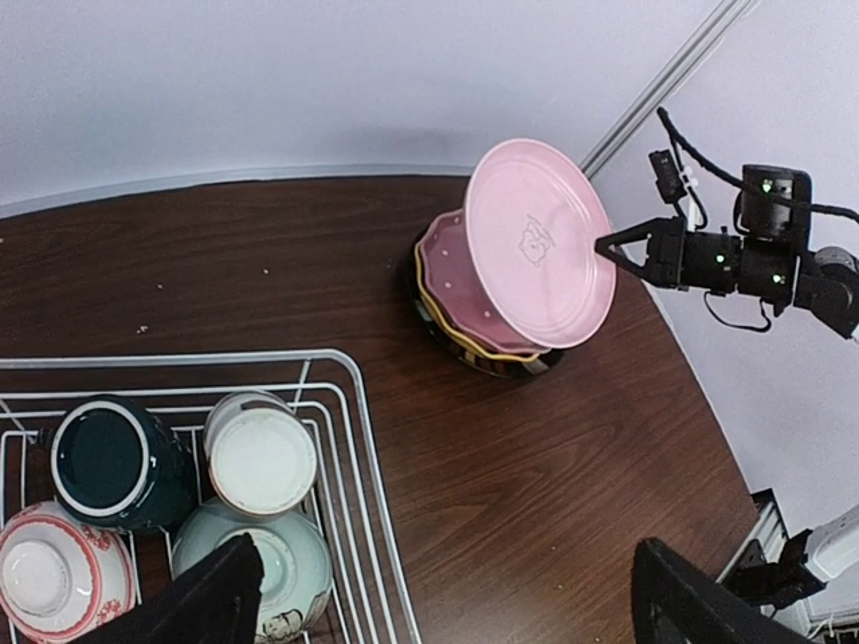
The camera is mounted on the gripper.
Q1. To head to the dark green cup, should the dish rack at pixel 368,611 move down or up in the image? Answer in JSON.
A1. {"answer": "up"}

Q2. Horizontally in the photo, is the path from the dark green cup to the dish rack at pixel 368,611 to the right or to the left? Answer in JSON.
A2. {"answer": "right"}

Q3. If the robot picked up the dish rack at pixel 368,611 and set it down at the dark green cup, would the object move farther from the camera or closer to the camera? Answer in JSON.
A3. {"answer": "closer"}

